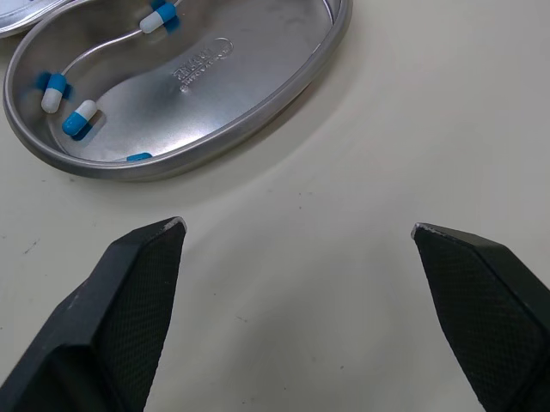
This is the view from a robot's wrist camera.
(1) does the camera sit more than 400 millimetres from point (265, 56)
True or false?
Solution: false
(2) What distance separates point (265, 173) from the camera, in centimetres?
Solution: 15.1 centimetres
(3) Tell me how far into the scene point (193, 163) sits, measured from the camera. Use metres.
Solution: 0.148 metres
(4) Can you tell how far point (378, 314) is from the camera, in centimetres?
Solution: 11.9 centimetres
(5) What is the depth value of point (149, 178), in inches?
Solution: 5.9 inches
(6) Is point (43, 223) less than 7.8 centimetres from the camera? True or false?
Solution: false
